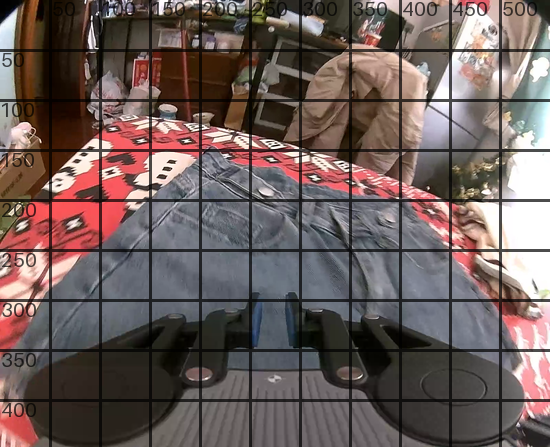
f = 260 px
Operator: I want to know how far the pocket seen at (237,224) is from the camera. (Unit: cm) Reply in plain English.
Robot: The depth is 24.0 centimeters.
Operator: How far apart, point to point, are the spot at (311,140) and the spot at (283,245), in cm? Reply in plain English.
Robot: 95.8 centimeters or so.
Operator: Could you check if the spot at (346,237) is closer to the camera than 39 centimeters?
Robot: Yes
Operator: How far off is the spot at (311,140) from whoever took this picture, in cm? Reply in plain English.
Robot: 106.9 centimeters, roughly.
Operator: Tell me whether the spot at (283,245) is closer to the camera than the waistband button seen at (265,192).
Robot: Yes
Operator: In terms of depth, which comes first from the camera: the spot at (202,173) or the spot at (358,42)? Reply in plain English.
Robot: That would be the spot at (202,173).
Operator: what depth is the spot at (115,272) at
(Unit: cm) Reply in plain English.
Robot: Looks like 16.7 centimeters.
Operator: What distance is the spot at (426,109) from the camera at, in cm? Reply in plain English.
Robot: It's 115.6 centimeters away.
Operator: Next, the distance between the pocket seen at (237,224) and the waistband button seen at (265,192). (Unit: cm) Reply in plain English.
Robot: Approximately 5.9 centimeters.
